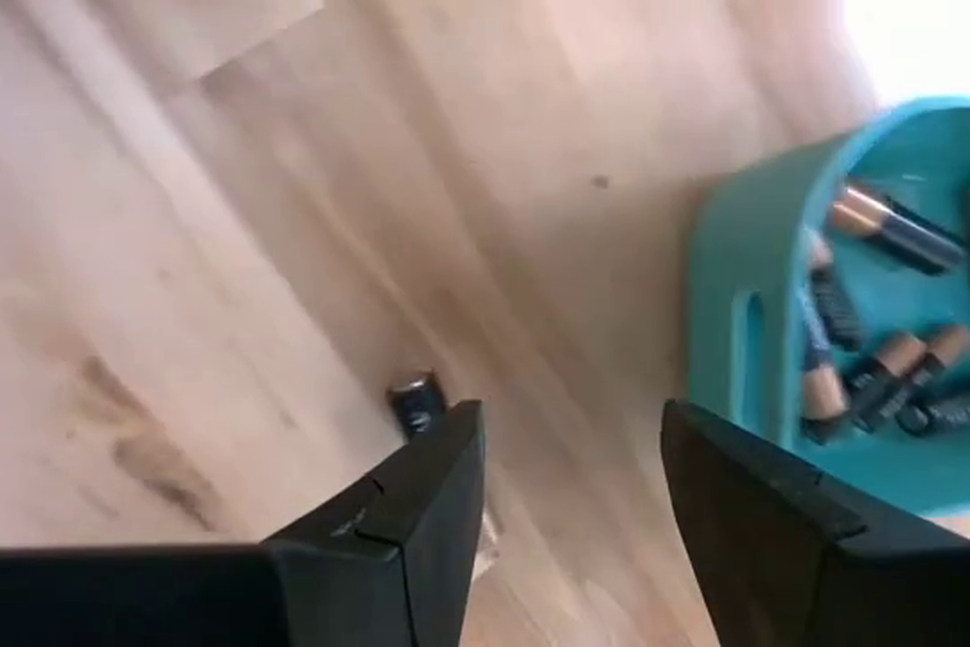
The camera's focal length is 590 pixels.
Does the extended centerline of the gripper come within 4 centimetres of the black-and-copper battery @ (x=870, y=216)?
No
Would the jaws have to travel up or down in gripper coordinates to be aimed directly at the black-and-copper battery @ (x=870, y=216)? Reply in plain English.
For pointing at the black-and-copper battery @ (x=870, y=216), the required vertical shift in the gripper frame is up.
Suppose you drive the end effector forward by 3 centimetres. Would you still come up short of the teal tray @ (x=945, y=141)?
Yes
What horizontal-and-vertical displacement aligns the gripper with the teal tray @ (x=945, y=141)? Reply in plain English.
Lining up the fingers on the teal tray @ (x=945, y=141) means moving them 10.0 centimetres to the right and 4.7 centimetres up.
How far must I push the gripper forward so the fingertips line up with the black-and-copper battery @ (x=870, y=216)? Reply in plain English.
The axial distance from the jaws to the black-and-copper battery @ (x=870, y=216) is 7.2 centimetres.
